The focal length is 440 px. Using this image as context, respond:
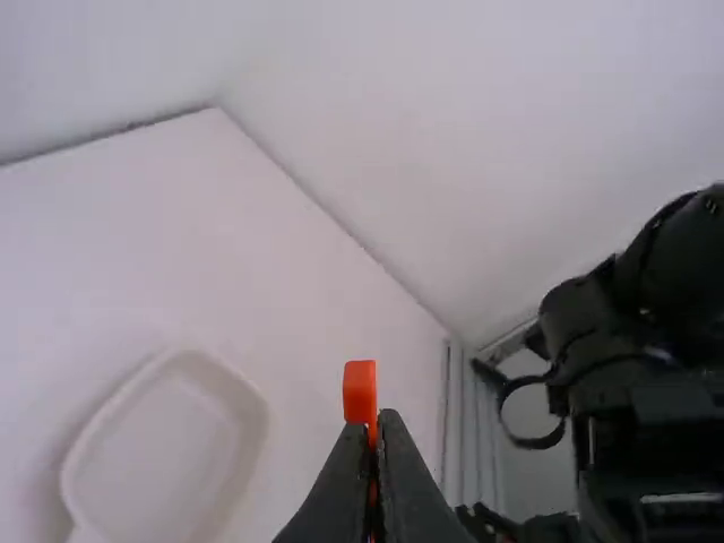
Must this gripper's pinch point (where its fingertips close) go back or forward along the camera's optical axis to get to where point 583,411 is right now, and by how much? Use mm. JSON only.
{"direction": "forward", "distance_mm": 80}

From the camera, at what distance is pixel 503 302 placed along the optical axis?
0.938 meters

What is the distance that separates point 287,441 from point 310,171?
564 mm

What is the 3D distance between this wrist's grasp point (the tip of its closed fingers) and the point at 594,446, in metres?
0.128

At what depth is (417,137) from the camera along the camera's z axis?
823 millimetres

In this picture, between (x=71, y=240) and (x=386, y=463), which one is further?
(x=71, y=240)

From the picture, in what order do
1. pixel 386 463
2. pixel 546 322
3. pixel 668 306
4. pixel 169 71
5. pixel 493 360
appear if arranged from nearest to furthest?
pixel 386 463
pixel 668 306
pixel 546 322
pixel 169 71
pixel 493 360

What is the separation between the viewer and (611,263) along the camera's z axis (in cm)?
25.3

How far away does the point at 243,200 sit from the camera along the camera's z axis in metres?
0.748

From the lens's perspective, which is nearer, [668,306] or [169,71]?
[668,306]

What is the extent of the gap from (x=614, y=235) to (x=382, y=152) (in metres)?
0.467

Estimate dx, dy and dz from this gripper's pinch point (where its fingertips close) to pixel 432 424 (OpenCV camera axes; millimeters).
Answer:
(101, 215, 644)

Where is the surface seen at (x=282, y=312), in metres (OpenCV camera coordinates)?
(-0.130, 0.054, 0.643)

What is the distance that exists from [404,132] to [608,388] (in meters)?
0.720

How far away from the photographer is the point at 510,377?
976mm

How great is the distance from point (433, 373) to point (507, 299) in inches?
9.22

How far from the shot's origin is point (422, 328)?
0.924 m

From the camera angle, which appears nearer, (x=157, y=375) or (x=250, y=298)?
(x=157, y=375)

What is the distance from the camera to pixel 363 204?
90.7 cm

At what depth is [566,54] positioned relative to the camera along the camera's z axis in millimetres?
716

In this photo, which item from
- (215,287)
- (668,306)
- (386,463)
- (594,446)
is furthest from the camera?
(215,287)

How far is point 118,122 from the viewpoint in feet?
2.071

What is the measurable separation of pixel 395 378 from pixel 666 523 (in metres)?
0.593

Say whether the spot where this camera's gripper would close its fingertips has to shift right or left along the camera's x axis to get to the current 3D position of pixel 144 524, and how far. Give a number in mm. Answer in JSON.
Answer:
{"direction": "left", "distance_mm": 186}

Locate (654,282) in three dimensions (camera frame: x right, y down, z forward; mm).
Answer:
(145, 3, 224)

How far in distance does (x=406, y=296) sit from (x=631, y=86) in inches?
21.99

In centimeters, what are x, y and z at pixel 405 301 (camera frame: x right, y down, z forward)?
(7.2, 5.5, 94.7)
